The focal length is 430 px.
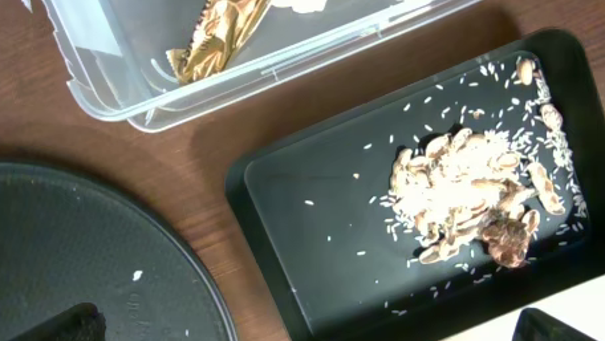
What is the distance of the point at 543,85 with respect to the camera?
0.333 meters

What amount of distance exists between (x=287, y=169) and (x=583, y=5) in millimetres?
262

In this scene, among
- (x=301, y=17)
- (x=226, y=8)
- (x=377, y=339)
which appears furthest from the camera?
(x=377, y=339)

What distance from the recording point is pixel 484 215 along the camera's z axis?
1.124ft

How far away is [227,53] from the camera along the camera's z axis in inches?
12.12

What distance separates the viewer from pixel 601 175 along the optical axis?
0.322m

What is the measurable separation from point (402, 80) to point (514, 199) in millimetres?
130

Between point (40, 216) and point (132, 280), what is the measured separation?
3.49 inches

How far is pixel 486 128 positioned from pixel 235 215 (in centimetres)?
20.7

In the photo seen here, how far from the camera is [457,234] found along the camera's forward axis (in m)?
0.346

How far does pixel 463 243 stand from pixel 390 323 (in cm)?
8.9

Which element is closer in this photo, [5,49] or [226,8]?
[226,8]

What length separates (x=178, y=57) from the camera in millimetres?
322

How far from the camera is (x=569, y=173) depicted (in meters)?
0.342

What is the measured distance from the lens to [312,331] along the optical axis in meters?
0.360

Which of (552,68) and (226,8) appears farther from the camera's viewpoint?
(552,68)

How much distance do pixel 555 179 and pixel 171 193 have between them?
12.14 inches

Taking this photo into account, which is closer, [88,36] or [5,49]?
[88,36]

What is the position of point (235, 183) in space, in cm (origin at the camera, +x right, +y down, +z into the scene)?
(-5.2, 1.0, 33.8)

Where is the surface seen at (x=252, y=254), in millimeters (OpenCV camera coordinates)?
(-37, 62, 322)

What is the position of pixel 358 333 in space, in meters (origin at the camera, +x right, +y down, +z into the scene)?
(0.047, 0.136, 0.358)

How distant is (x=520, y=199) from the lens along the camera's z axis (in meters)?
0.340

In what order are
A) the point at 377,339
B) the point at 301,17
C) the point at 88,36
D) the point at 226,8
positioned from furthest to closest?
the point at 377,339 → the point at 301,17 → the point at 226,8 → the point at 88,36
